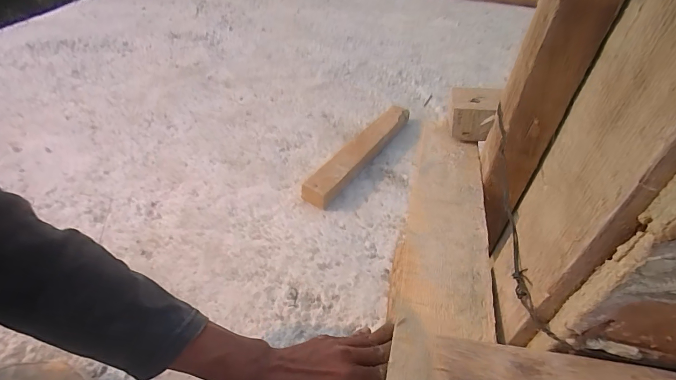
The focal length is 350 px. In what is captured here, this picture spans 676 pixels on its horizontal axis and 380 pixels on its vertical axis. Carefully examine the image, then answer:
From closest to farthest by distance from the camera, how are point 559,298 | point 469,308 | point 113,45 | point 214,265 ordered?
1. point 559,298
2. point 469,308
3. point 214,265
4. point 113,45

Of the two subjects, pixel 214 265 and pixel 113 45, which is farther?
pixel 113 45

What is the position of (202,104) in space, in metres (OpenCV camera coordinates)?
(-0.346, -0.220, 0.908)

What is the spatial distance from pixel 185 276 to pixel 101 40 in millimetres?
1035

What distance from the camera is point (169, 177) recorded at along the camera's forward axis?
27.58 inches

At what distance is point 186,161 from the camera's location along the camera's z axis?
0.731m

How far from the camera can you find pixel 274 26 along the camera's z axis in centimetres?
135.9

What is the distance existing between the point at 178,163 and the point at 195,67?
18.36 inches

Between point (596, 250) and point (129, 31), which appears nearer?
point (596, 250)

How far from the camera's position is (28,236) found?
0.958ft

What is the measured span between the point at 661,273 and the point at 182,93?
1.006 m

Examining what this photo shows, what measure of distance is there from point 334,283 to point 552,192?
39.5 centimetres

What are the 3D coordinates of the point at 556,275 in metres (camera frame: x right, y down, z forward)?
(0.098, 0.038, 0.158)

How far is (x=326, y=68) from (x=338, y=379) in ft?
3.086

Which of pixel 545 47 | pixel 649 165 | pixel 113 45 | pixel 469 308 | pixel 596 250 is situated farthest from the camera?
pixel 113 45

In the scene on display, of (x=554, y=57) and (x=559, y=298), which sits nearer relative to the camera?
(x=559, y=298)

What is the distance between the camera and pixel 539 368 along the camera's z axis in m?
0.153

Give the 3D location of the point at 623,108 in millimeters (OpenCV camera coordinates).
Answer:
(107, -31, 133)

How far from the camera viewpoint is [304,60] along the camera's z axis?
1159 millimetres

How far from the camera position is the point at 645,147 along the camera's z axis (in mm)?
117

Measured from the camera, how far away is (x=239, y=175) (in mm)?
712

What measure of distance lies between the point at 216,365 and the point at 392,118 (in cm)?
61.2

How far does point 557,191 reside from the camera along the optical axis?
6.77 inches
